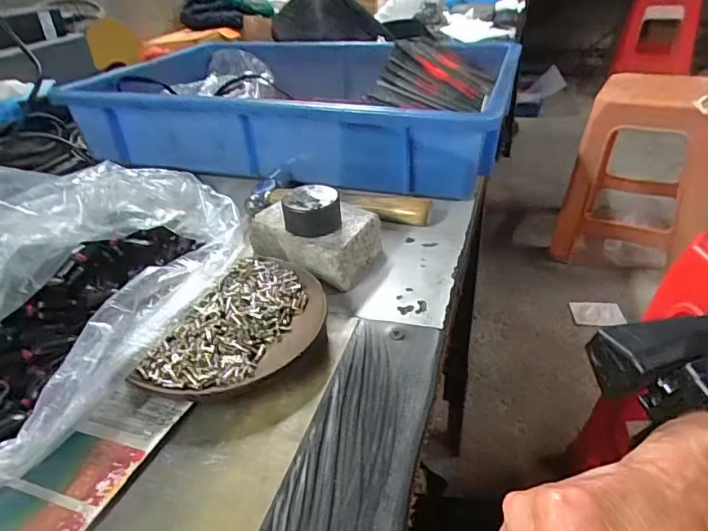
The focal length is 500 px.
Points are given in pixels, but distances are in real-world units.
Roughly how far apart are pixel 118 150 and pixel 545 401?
952mm

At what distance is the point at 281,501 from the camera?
19.0 cm

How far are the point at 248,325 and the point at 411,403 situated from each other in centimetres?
9.8

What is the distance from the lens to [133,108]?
1.502ft

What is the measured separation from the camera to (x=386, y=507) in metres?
0.187

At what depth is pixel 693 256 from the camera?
612 mm

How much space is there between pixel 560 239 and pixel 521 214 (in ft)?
1.687

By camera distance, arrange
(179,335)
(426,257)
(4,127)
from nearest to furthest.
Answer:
(179,335), (426,257), (4,127)

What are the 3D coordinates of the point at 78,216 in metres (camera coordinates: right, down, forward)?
(-0.158, -0.028, 0.285)

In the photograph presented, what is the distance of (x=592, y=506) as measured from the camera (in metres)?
0.166

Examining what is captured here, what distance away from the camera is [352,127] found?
0.397m

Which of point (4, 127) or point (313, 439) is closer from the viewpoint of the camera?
point (313, 439)

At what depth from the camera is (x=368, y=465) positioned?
0.203m

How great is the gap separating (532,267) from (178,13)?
3.792ft

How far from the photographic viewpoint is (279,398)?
0.247m

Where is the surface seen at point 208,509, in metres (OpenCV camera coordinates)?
(-0.059, 0.098, 0.199)

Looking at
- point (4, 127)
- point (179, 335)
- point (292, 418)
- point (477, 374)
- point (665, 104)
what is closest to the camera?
point (292, 418)

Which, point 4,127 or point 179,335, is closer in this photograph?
point 179,335

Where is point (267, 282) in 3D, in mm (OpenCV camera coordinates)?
(-52, 10, 299)

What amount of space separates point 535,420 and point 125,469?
0.974 m

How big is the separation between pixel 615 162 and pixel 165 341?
2.179 meters

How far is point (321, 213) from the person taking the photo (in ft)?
1.039
